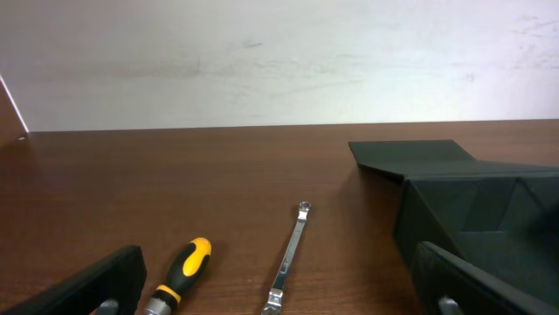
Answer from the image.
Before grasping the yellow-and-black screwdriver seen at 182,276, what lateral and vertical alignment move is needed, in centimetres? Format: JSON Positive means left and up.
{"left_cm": 9.1, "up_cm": -14.3}
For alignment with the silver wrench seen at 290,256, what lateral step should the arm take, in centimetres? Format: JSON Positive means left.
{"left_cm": -1.1}
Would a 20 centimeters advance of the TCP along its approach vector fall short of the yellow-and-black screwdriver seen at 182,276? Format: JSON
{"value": false}
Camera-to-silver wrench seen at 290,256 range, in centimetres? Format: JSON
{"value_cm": 30.2}
